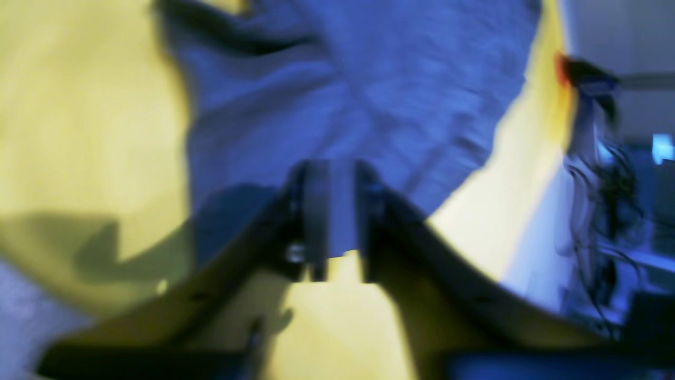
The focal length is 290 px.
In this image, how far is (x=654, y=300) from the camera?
63.1 centimetres

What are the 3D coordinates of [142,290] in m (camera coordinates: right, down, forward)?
(-0.094, 0.048, 0.138)

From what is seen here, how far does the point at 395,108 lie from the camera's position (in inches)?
9.23

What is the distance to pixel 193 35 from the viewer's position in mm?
139

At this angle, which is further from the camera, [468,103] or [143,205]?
[468,103]

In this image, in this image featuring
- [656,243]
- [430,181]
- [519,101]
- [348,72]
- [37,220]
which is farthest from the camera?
[656,243]

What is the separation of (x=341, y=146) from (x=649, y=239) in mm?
1289

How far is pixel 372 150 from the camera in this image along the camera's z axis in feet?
0.73

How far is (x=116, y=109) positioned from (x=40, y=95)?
0.02m

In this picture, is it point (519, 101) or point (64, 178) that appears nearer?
point (64, 178)

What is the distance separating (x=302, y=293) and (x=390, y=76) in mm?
177

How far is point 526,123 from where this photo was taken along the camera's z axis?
1.530 ft

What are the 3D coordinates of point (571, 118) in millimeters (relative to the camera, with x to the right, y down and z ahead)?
(512, -157, 628)

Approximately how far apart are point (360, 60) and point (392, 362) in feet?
0.90

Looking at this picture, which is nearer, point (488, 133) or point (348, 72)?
point (348, 72)

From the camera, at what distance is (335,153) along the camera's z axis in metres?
0.20

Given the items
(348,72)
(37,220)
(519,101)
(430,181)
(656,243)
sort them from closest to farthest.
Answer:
(37,220), (348,72), (430,181), (519,101), (656,243)

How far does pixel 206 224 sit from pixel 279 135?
6.4 centimetres

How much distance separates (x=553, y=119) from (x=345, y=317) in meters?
0.58

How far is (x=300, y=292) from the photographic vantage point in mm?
199

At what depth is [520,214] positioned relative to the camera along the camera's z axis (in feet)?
1.61

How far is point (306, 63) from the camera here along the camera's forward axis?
0.584ft

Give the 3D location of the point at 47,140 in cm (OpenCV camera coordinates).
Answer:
(-11.4, -2.0, 11.2)
